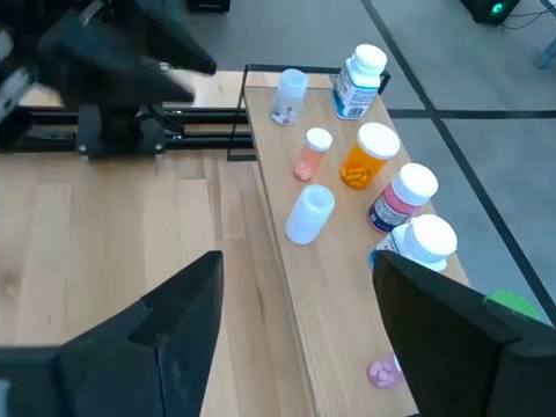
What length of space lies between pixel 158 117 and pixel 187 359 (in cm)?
55.5

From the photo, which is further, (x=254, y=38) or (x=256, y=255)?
(x=254, y=38)

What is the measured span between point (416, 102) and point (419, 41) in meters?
0.66

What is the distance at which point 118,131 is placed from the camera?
541mm

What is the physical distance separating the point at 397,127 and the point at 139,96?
1895 millimetres

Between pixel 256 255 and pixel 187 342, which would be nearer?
pixel 187 342

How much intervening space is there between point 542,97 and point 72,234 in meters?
2.84

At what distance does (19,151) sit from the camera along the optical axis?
1.719 ft

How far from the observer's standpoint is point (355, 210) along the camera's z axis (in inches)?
16.33

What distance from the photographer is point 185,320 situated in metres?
0.07

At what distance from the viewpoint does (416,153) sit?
1.86m

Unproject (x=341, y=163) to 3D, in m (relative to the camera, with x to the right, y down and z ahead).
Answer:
(0.075, -0.053, 0.447)

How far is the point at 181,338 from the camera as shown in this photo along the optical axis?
69mm

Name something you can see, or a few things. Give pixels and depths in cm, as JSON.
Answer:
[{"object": "tiny pink bottle", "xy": [386, 371], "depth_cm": 31.6}]

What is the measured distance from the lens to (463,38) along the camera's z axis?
2.62 m

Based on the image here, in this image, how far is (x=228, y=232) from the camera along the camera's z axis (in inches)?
20.92

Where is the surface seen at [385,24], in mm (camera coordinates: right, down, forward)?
(717, -1230, 2499)

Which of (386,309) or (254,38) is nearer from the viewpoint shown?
(386,309)
